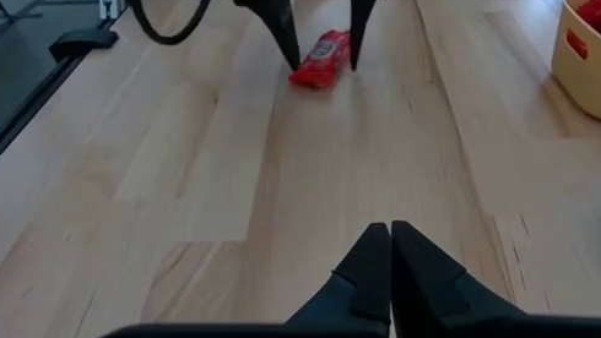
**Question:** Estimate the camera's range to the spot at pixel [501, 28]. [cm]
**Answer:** 37.0

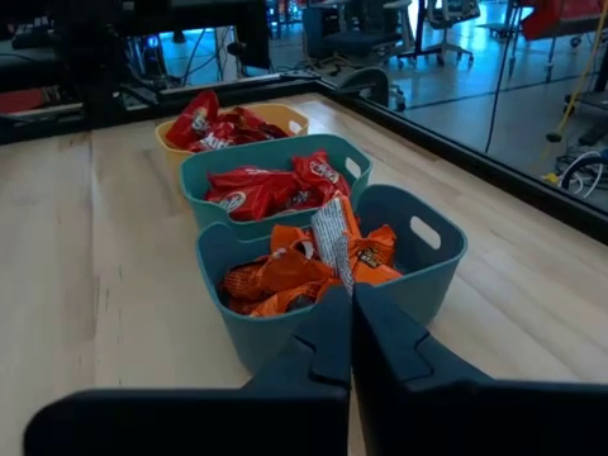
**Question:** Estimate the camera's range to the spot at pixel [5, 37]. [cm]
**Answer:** 92.0

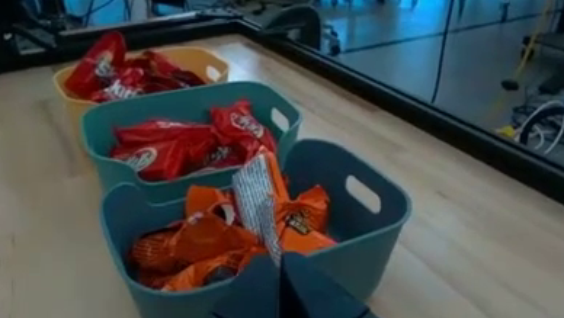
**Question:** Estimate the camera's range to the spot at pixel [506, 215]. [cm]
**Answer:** 34.8

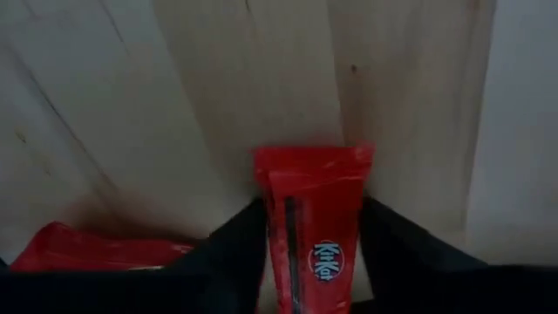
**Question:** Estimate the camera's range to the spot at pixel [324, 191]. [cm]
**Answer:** 8.8

